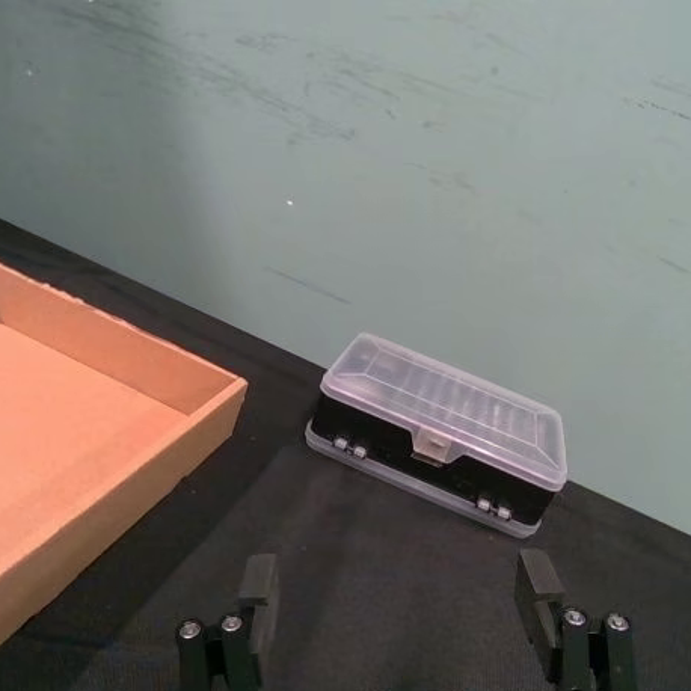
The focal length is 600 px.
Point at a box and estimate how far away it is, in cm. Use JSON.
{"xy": [412, 421], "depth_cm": 34.7}
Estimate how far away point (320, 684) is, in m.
0.237
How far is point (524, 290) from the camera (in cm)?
65.8
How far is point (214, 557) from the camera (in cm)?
27.4
